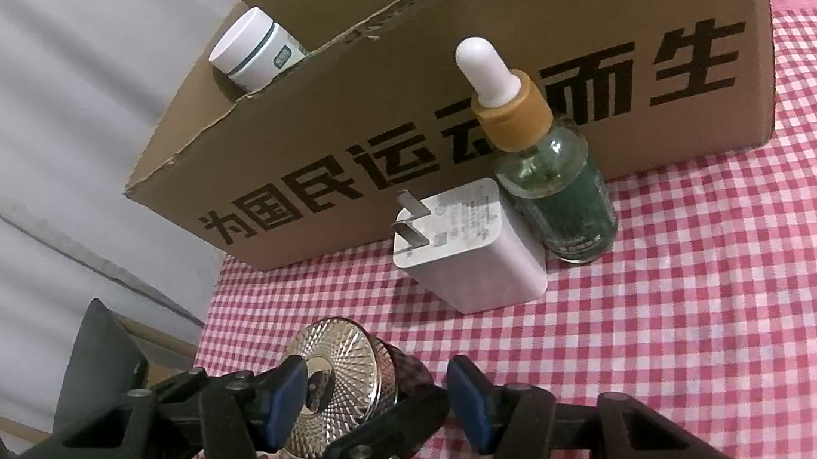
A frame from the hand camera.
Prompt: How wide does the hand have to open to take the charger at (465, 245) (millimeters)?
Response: 53 mm.

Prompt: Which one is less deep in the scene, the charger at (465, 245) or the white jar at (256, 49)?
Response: The charger.

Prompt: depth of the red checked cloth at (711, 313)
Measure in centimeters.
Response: 12 cm.

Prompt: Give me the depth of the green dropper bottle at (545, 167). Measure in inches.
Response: 5 in.

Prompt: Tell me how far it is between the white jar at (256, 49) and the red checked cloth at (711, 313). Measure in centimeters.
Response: 29 cm.

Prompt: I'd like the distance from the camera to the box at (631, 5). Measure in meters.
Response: 0.09 m.

